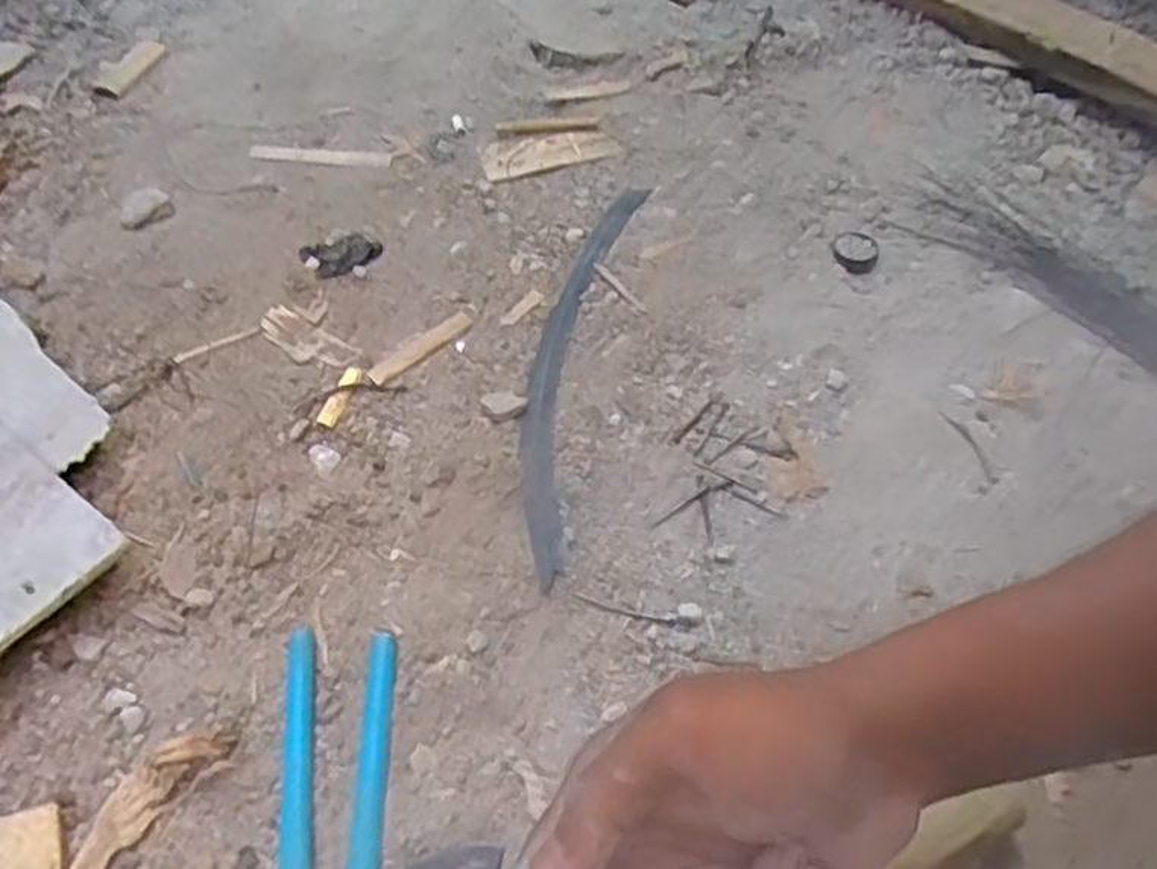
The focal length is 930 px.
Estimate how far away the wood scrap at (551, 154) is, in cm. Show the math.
Endpoints: (481, 166), (617, 141)
Real size ≈ 12.9 cm
Size in the image = √((617 - 481)² + (166 - 141)²) = 138 px
Depth = focal length · real size / size in the image = 930 · 12.9 / 138 = 86.9 cm
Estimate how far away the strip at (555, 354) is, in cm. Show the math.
Endpoints: (631, 190), (540, 585)
Real size ≈ 30.9 cm
Size in the image = √((631 - 540)² + (585 - 190)²) = 405 px
Depth = focal length · real size / size in the image = 930 · 30.9 / 405 = 71.0 cm
